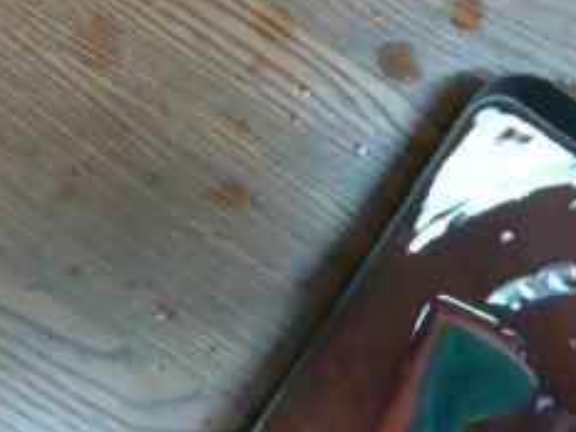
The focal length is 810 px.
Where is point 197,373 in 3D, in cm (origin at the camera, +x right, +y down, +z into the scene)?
(-4.1, 7.2, 36.9)

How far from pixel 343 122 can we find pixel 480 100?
0.201ft

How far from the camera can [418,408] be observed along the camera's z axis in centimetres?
36.9

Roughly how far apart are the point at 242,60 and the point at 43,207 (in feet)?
0.35

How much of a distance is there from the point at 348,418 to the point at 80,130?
176 mm

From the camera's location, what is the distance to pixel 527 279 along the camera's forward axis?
14.36 inches

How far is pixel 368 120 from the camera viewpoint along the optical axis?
1.178ft

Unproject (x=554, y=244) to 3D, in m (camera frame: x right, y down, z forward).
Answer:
(0.122, 0.013, 0.363)

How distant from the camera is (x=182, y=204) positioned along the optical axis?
0.36 m

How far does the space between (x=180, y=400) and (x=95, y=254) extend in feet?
0.25

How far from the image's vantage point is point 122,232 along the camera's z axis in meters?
0.36

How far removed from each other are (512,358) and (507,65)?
0.440ft

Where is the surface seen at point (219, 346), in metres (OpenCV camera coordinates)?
(-0.030, 0.059, 0.368)

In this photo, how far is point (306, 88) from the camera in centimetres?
35.7

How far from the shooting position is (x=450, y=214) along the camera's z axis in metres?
0.36

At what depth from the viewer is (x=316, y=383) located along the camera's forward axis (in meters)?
0.37

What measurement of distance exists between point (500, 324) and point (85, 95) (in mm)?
212

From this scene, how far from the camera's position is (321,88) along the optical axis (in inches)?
14.07
